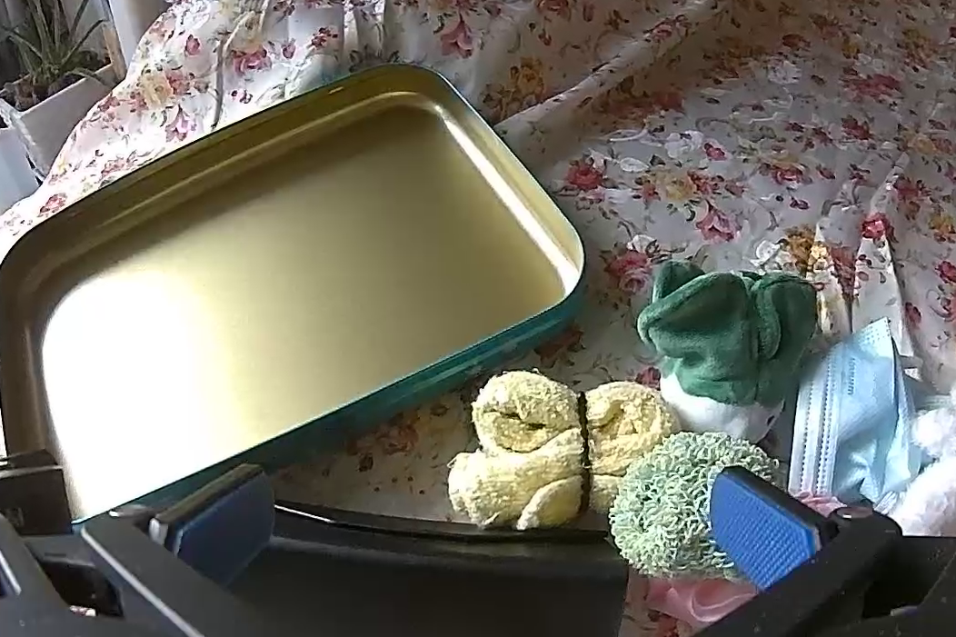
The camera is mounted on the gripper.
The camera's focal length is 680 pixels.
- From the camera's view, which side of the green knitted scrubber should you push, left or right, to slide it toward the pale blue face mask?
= left
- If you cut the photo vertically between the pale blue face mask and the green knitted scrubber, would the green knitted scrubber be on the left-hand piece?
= yes
